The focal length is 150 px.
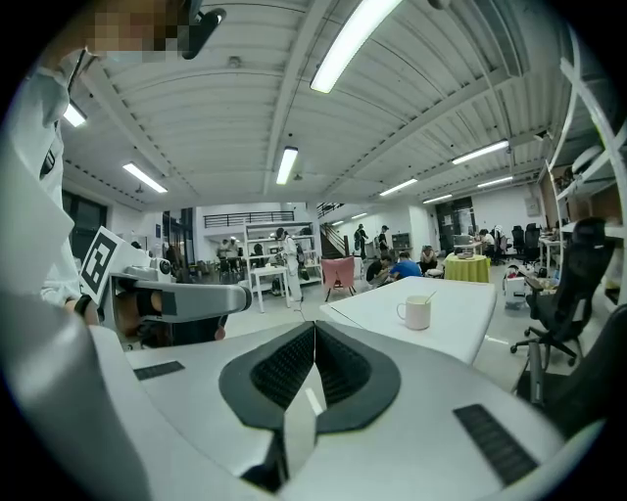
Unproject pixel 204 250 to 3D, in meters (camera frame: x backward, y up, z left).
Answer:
(-4.932, -0.032, 4.280)

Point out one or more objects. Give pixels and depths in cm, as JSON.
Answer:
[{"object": "cup", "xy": [415, 313], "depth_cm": 40.2}]

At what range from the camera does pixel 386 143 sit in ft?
7.48

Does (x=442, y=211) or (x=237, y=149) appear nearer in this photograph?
(x=237, y=149)

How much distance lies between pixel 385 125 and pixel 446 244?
405.8cm

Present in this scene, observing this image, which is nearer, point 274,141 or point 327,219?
point 274,141

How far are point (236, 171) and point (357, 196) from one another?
12.855 feet

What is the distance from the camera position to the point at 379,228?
5.08 m

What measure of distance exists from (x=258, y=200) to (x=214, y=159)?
2.02m

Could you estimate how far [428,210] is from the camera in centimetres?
480.0

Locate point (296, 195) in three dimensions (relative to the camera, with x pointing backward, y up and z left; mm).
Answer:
(-4605, 1752, 610)

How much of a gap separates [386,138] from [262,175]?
2836mm

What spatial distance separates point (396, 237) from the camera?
16.766 feet

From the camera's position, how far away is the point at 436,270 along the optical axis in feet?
9.49

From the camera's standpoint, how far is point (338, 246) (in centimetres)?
537.7

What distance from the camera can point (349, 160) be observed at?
3.06 m

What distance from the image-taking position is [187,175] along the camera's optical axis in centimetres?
246.1

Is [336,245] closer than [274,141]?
No
